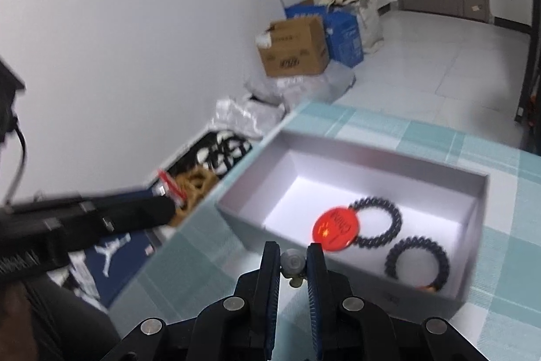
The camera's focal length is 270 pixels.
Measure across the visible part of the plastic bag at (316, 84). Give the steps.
Actual size ≈ 45.9 cm
Edge pixels: (256, 97), (355, 77)
Apparent size = √((355 − 256)² + (97 − 77)²) = 101 px
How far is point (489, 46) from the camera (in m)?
1.251
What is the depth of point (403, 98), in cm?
105.9
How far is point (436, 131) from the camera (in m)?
0.286
